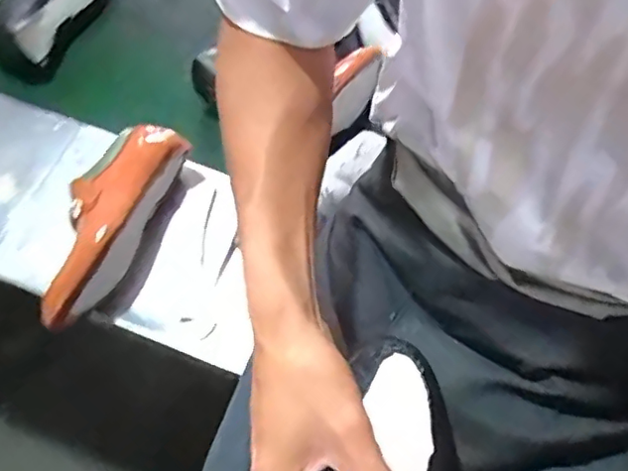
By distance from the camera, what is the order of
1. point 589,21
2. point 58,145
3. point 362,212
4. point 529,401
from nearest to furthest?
point 589,21 < point 529,401 < point 362,212 < point 58,145

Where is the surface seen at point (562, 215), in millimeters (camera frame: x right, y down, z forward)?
(152, -12, 357)

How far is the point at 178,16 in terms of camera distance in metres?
0.994

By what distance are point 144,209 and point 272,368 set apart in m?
0.395

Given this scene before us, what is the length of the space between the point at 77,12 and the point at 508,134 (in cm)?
77.6

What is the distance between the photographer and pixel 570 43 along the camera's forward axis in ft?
0.889

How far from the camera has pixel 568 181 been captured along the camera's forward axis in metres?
0.349

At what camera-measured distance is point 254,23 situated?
391mm

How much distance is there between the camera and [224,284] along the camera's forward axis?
2.262 ft

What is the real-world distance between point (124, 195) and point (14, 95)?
337 millimetres

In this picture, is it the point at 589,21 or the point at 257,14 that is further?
the point at 257,14

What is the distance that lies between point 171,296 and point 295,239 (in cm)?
35.8

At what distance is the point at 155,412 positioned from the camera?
1356 mm

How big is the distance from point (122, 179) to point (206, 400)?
2.821ft

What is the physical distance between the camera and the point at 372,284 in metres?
0.495

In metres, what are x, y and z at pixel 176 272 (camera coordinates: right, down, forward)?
(-0.164, 0.044, 0.705)

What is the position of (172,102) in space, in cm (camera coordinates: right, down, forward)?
(-23.4, -21.9, 99.0)

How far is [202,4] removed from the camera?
3.339 ft

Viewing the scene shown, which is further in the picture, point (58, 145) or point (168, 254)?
point (58, 145)

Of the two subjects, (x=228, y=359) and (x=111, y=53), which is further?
(x=111, y=53)

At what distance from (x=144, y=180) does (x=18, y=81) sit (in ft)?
1.116

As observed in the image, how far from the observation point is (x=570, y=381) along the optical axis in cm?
42.8

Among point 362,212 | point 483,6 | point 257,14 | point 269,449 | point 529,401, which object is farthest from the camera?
point 362,212
